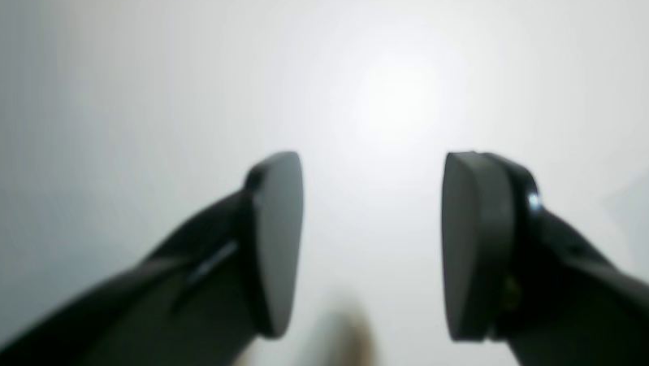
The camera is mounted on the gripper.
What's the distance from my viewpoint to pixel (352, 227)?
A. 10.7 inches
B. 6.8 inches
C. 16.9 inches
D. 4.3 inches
B
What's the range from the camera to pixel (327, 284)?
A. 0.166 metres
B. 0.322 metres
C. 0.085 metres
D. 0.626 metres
A
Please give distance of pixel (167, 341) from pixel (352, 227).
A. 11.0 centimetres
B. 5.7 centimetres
A
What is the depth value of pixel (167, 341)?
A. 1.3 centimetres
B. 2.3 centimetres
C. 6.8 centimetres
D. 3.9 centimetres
C
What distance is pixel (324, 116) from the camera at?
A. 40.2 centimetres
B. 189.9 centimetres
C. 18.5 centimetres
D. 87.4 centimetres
C
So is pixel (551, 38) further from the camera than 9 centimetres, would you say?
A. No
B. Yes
B
